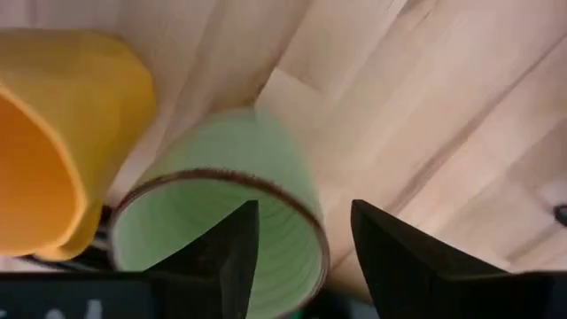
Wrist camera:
What's the move from fingertips to the orange mug near (x=61, y=133), per gripper axis?
=> 87 millimetres left, 30 millimetres up and 1 millimetre forward
